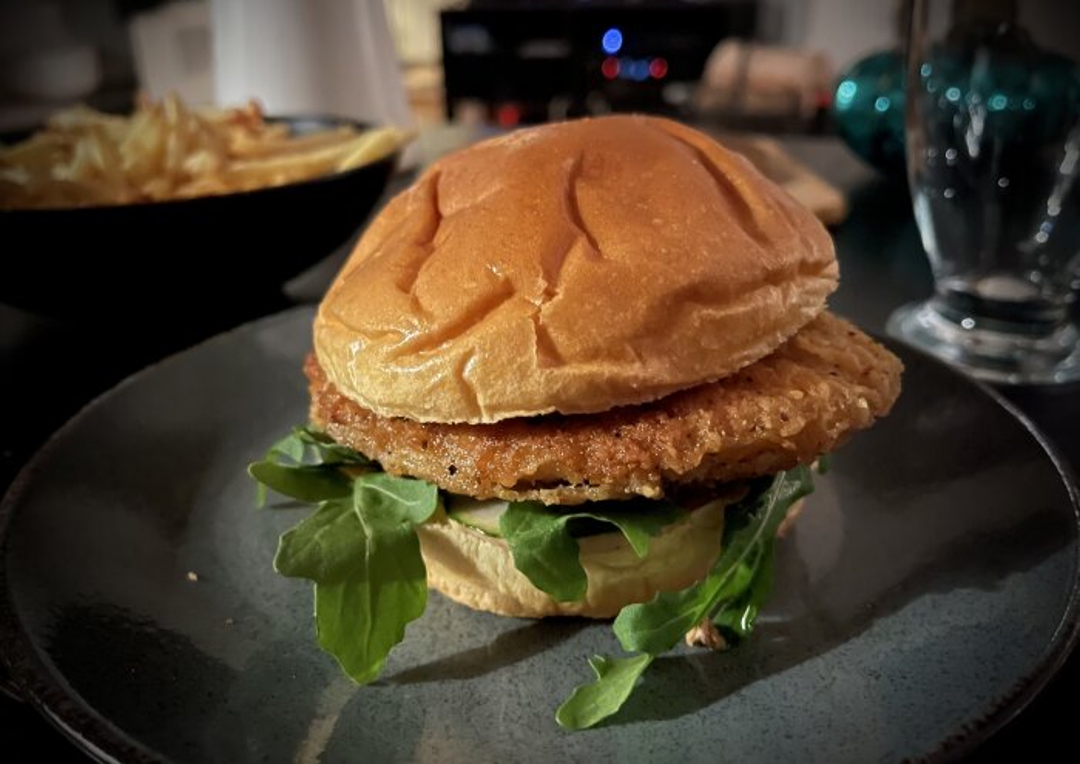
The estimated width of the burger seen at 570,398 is 13 centimeters.
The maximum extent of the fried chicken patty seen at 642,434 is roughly 12 centimeters.
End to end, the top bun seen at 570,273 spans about 11 centimeters.
